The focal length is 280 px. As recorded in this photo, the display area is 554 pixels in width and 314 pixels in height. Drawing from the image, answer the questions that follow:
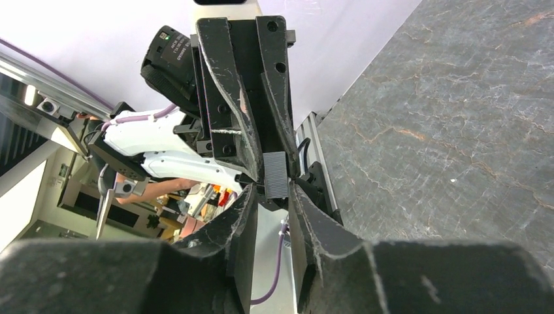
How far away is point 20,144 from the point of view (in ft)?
10.160

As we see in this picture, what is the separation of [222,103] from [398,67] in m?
0.407

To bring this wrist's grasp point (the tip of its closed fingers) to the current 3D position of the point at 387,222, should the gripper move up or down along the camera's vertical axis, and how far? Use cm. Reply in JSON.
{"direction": "down", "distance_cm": 6.5}

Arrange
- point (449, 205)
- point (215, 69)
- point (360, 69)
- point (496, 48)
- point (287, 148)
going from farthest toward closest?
point (360, 69)
point (496, 48)
point (449, 205)
point (215, 69)
point (287, 148)

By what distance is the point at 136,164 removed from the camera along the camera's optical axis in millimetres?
502

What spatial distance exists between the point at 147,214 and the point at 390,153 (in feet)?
13.648

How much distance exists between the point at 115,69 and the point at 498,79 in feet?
2.431

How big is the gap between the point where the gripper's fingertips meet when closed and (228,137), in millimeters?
69

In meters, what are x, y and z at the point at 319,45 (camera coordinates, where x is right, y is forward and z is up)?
(0.102, 0.653, 0.261)

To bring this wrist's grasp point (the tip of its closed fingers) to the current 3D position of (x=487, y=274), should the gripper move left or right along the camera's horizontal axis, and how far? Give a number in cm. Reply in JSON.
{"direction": "right", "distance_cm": 2.5}

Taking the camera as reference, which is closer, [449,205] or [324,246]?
[324,246]

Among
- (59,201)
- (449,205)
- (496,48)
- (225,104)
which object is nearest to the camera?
(225,104)

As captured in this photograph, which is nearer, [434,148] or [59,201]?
[434,148]

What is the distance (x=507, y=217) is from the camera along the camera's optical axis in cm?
24.2

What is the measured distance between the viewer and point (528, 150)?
0.252m

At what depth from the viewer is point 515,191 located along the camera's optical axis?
0.246 meters

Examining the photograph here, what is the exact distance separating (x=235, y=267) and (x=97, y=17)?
72.4 cm

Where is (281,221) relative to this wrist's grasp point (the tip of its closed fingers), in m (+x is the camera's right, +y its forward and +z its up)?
(0.015, 0.445, -0.116)

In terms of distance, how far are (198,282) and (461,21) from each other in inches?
20.07

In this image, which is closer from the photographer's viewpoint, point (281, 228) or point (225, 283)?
point (225, 283)

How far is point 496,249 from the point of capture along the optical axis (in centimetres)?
3.3

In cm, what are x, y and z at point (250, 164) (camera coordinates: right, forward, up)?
(-1.4, 16.0, -0.4)

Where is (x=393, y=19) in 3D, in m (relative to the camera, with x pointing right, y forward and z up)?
(0.261, 0.620, 0.306)

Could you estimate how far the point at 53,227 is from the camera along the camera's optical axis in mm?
3665

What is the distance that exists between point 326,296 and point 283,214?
21.77 inches

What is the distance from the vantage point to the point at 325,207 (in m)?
0.471

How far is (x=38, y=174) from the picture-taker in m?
3.443
